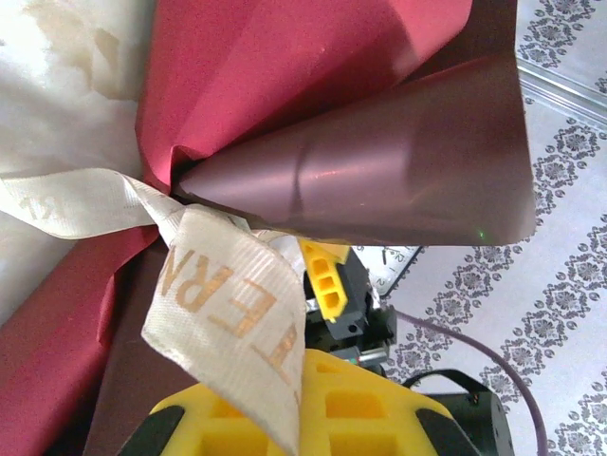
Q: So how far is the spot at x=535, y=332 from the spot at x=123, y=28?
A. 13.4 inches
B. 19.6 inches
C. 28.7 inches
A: C.
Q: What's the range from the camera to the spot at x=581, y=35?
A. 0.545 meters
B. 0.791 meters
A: A.
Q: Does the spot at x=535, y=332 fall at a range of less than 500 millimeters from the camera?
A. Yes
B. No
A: B.
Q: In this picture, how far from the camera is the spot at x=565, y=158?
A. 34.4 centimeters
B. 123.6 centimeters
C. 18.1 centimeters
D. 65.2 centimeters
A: D.
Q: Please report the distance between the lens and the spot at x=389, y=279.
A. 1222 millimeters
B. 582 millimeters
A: B.
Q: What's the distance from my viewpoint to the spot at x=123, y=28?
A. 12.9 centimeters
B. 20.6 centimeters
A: A.
